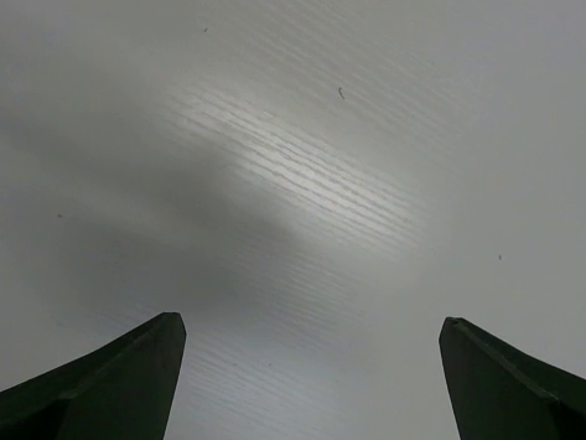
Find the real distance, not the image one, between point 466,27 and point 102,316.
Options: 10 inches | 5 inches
10 inches
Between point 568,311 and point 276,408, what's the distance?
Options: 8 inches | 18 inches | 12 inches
8 inches
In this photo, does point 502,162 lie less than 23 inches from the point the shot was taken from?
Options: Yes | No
Yes
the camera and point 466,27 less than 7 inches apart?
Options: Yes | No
No
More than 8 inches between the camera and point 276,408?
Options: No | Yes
Yes
